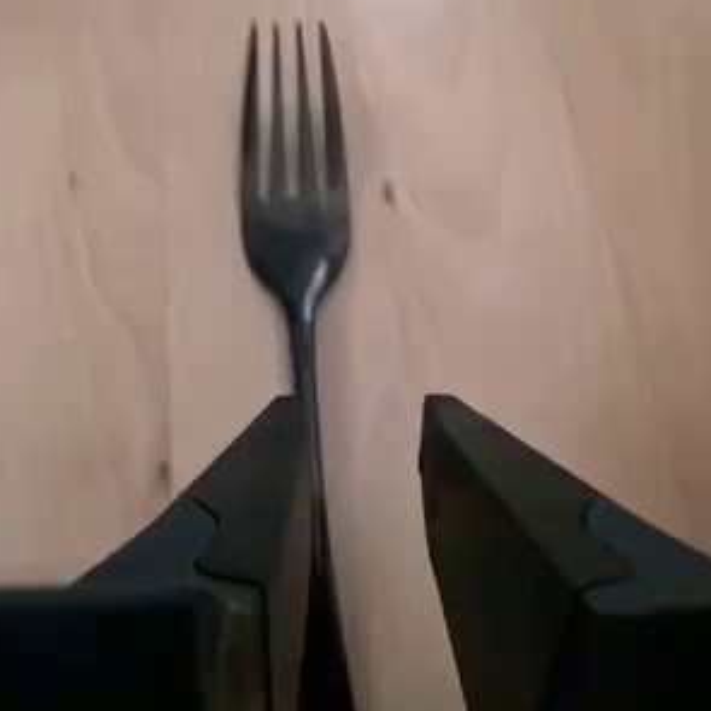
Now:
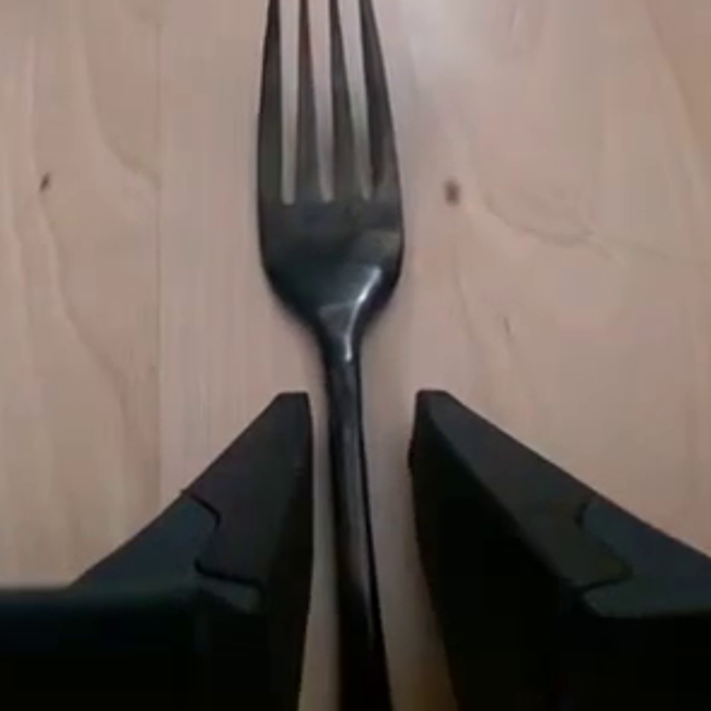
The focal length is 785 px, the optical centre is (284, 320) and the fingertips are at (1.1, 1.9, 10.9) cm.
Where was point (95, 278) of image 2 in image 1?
[116, 261]
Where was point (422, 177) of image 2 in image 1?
[366, 177]
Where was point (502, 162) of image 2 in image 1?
[427, 163]
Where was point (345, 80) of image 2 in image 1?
[308, 98]
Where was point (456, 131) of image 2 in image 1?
[393, 139]
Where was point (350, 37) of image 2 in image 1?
[312, 69]
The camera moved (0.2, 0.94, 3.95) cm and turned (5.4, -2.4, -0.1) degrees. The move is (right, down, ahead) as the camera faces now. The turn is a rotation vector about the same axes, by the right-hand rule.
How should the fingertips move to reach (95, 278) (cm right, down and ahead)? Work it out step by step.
Same point in image 1: (116, 261)
Lens distortion: small
Without the rotation = (116, 261) rotated by (-5.4, 2.4, 0.1) degrees = (151, 335)
Disparity in y = 335 - 278 = 57 px
Pixels from centre = 335 - 320 = 15 px
Depth = (focal length * move down - pixels from centre * move ahead) / disparity = (785 * 0.94 - 15 * 3.95) / 57 = (737.9 - 59.25) / 57 = 678.65 / 57 = 11.9 cm
Right of the camera = (x - centre x) * depth / focal length = (95 - 284) * 11.9 / 785 = -2.9 cm
Down from the camera = (y - centre y) * depth / focal length = (278 - 320) * 11.9 / 785 = -0.6 cm
From the fingertips = (right, down, depth) - fingertips = (-2.9, -0.6, 11.9) - (1.1, 1.9, 10.9) = (-4.0, -2.5, 1.0) cm
Would closing now pinch that exact spot? no
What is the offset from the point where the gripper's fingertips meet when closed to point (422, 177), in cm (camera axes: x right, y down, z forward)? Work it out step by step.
Same point in image 1: (366, 177)
Lens distortion: small
Without the rotation = (366, 177) rotated by (-5.4, 2.4, 0.1) degrees = (398, 252)
Disparity in y = 252 - 177 = 75 px
Pixels from centre = 252 - 320 = -68 px
Depth = (focal length * move down - pixels from centre * move ahead) / disparity = (785 * 0.94 - (-68) * 3.95) / 75 = (737.9 - (-268.6)) / 75 = 1006.5 / 75 = 13.4 cm
Right of the camera = (x - centre x) * depth / focal length = (422 - 284) * 13.4 / 785 = 2.4 cm
Down from the camera = (y - centre y) * depth / focal length = (177 - 320) * 13.4 / 785 = -2.4 cm
From the fingertips = (right, down, depth) - fingertips = (2.4, -2.4, 13.4) - (1.1, 1.9, 10.9) = (1.3, -4.3, 2.5) cm
Would closing now pinch that exact spot? no
